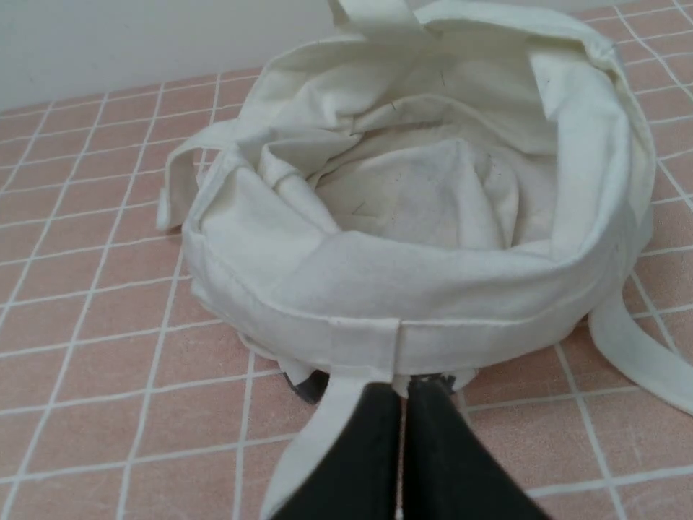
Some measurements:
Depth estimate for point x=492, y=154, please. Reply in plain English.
About 13.7 in from the camera.
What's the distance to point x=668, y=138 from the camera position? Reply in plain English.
The depth is 15.5 in.
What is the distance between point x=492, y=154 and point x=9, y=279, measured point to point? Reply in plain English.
11.3 in or so.
